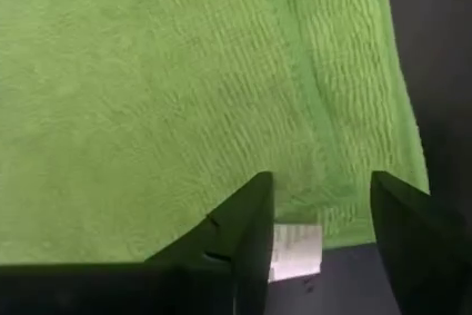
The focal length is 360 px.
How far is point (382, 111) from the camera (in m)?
0.117
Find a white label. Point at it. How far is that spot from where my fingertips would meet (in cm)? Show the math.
Where the fingertips would meet: at (320, 186), depth ≈ 10.9 cm
White label: at (294, 247), depth ≈ 12.0 cm
Ahead = object depth − fingertip depth = 12.0 − 10.9 = 1.1 cm
Right of the fingertips ≈ -0.7 cm
Down from the fingertips ≈ 2.2 cm
Distance = √(ahead² + right² + down²) = √(1.1² + (-0.7)² + 2.2²) = 2.6 cm
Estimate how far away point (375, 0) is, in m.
0.114
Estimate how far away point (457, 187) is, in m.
0.122
